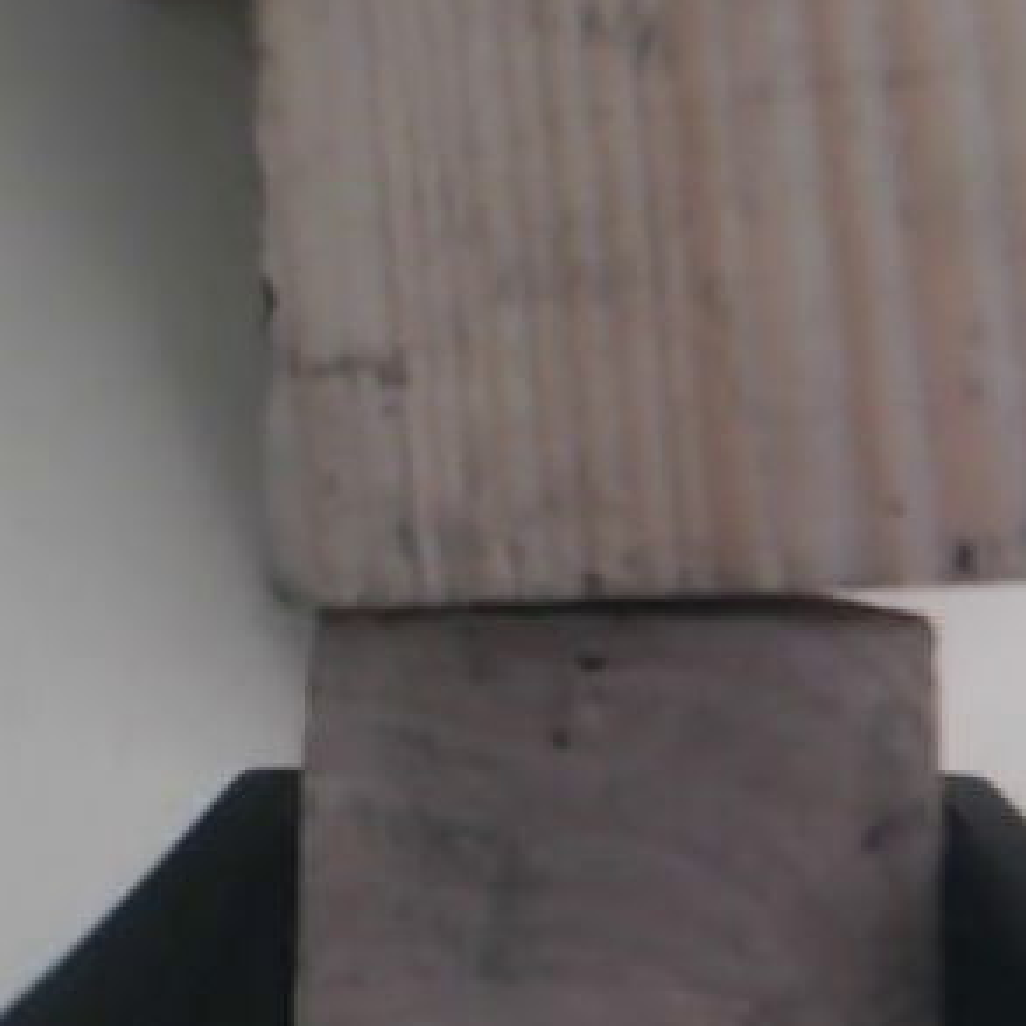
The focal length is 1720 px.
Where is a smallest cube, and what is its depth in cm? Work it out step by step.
Position in the image: (618, 999)
Edges: (299, 936), (940, 936)
Size in pixels = 940 - 299 = 641 px
True size ~ 3.5 cm
Depth = focal length * true size / size in pixels = 1720 * 3.5 / 641 = 9.4 cm
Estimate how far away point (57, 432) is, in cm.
14.3
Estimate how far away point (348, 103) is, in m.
0.092
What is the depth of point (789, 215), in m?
0.094
